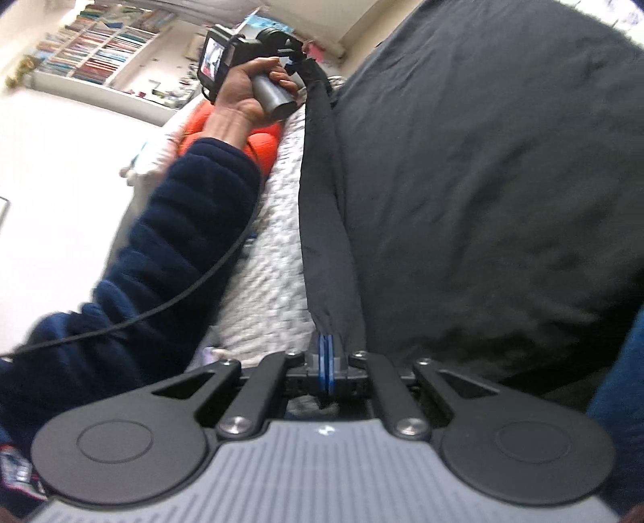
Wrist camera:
Is point x=205, y=76 less than 300mm from the camera? Answer yes or no.
=> no
how far behind point x=172, y=204, depth-wise, is point x=383, y=12? Use mm. Just the number.
=> 1250
I'm checking: point x=84, y=285 further than 1800mm from the camera? Answer yes or no.
=> no
Determine whether point x=234, y=24 is positioned at a distance of less than 1100mm from the camera. Answer yes or no.
=> no
depth of point x=203, y=115
Use mm. Just the number.
=> 670
I'm wondering how far point x=234, y=24 is from point x=299, y=25. Use mm. Just the number.
=> 484
What's the depth to point x=299, y=25? Use mm. Just the number.
=> 1656
how far is point x=84, y=285 from point x=205, y=76 in real life
Use mm. Just the number.
=> 1039
